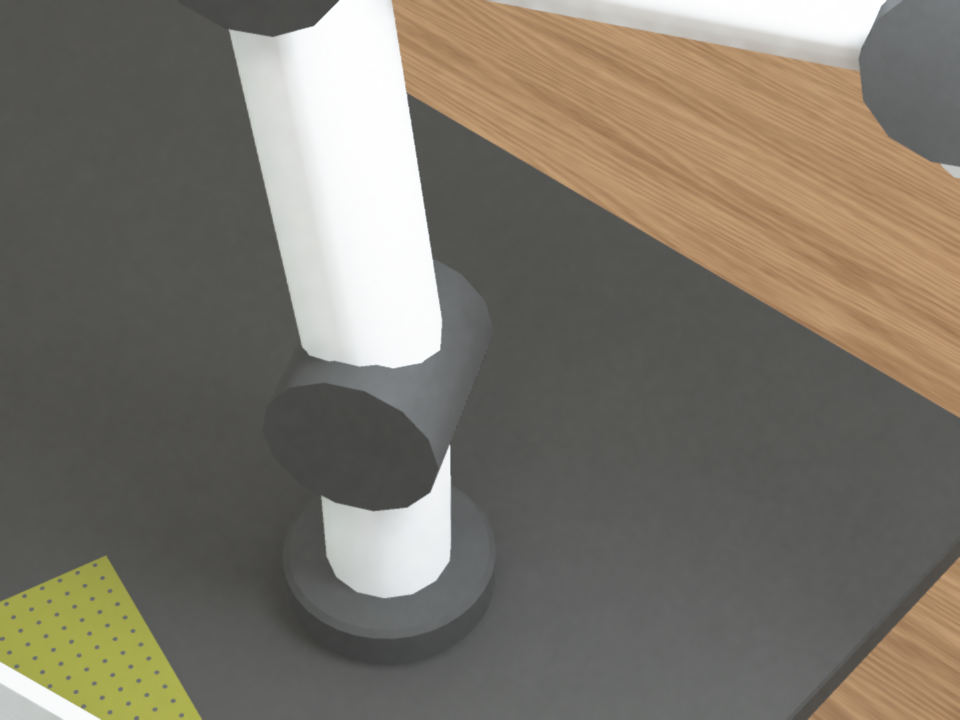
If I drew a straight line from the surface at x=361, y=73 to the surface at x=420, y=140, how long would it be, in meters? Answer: My estimate is 0.64m.
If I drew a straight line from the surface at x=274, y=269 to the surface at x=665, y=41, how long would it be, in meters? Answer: My estimate is 1.68m.
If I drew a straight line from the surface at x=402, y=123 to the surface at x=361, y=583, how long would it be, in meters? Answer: My estimate is 0.34m.
